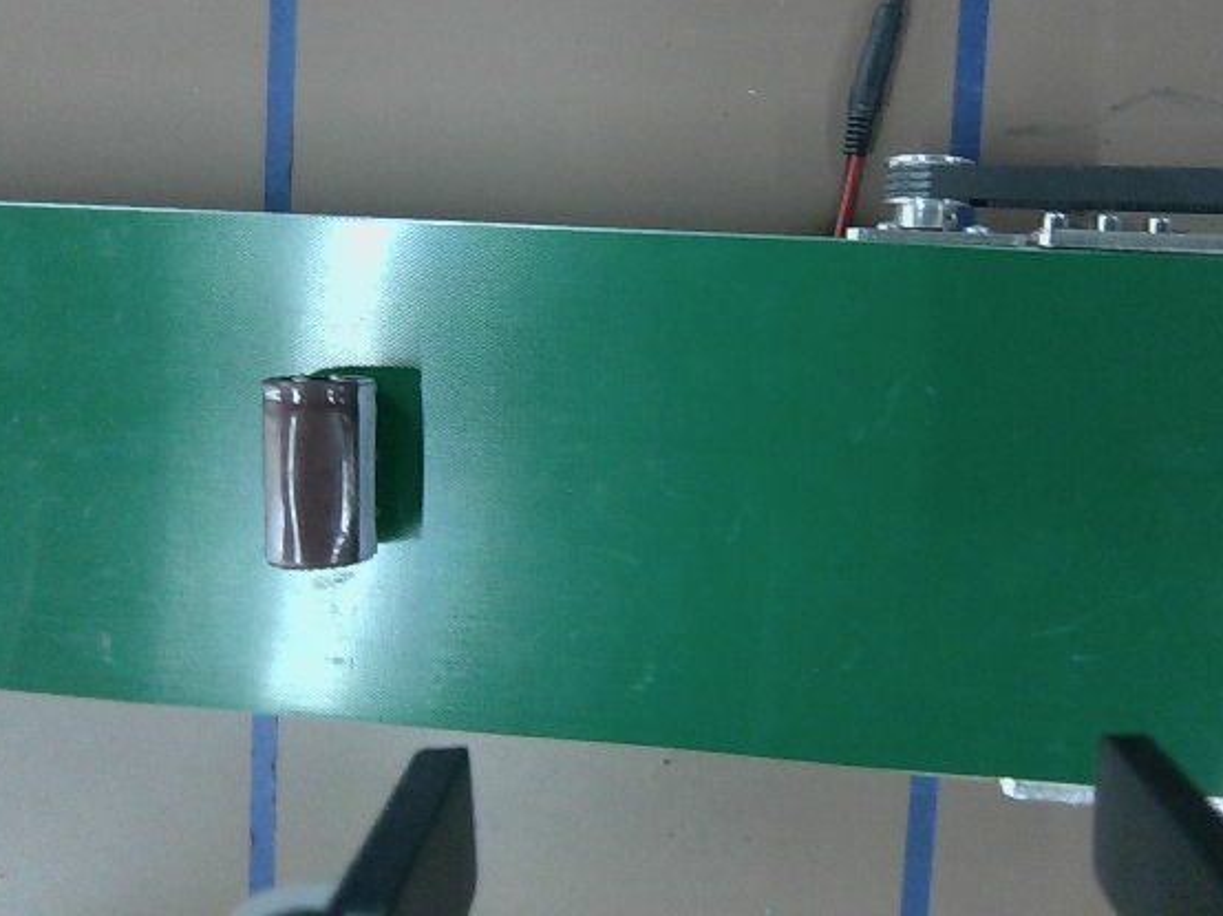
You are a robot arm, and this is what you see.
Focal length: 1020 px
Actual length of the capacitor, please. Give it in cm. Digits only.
5.4
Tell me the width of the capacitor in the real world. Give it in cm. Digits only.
3.0
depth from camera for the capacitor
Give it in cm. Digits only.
28.4
